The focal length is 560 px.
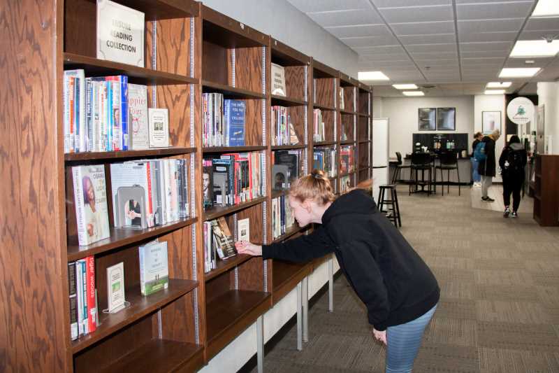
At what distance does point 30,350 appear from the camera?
1870mm

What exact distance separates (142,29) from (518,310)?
14.0ft

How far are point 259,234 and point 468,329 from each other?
2.20 m

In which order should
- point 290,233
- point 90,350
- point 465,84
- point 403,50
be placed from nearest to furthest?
1. point 90,350
2. point 290,233
3. point 403,50
4. point 465,84

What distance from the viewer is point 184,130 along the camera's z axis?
8.43 ft

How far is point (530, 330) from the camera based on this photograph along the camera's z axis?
15.0ft

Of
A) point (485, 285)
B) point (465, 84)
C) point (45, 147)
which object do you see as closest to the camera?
point (45, 147)

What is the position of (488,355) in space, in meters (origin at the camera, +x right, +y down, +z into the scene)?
(1.52, 1.23, 4.09)

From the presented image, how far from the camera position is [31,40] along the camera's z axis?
174 cm

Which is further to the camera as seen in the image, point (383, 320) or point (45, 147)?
point (383, 320)

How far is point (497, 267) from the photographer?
666cm

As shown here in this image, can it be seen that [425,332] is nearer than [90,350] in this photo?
No

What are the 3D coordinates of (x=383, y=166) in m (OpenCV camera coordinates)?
(1.86, -0.35, 10.00)

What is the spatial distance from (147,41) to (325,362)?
2.58 metres

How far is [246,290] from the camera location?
3.63 metres

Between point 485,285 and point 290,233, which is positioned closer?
point 290,233

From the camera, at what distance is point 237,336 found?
343 centimetres

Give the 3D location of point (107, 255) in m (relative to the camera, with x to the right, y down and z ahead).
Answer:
(-0.76, 0.30, 2.50)

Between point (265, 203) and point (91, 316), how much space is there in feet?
5.64

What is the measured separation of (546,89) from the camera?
1277 centimetres

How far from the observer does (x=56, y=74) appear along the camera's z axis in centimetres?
170

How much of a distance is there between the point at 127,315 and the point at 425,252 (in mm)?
5980

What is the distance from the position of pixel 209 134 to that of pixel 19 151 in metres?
1.18
